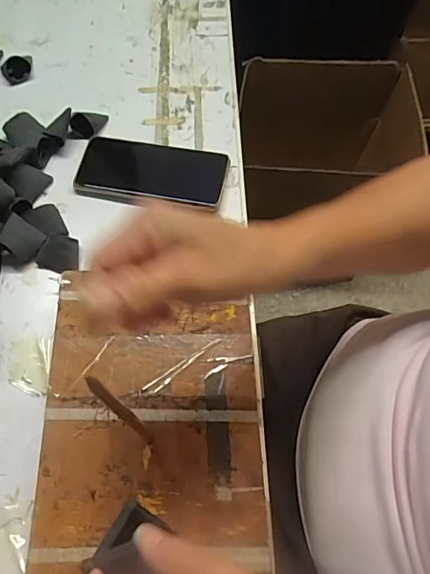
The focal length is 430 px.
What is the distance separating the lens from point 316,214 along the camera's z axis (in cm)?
27.8

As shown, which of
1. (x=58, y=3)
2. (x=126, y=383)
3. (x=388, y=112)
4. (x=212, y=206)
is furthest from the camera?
(x=388, y=112)

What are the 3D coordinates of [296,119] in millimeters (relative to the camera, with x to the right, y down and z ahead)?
(202, -430, 1149)

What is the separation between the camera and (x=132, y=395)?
1.190ft

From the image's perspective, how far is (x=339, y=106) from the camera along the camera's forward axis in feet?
3.701

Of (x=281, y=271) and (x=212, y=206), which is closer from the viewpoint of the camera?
(x=281, y=271)

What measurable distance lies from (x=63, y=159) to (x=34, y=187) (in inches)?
2.12

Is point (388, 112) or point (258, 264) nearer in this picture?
point (258, 264)

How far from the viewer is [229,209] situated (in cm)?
46.8

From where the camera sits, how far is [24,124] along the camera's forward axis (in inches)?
18.88

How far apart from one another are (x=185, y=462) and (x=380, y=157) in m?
1.186

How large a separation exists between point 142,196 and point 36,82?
236 millimetres

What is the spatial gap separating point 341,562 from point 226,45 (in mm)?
570

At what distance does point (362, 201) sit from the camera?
0.977 ft

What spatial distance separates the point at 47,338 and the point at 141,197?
17.7 cm

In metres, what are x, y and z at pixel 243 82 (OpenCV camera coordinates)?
(0.059, -0.448, 0.962)

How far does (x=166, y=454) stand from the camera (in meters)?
0.347

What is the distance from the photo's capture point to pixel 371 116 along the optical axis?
1174 millimetres

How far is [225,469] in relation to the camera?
34.7cm

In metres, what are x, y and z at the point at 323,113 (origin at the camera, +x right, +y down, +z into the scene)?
(0.267, -0.438, 1.141)

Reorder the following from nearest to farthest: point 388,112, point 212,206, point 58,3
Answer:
1. point 212,206
2. point 58,3
3. point 388,112

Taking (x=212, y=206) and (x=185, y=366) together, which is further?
(x=212, y=206)

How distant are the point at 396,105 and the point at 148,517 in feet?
3.771
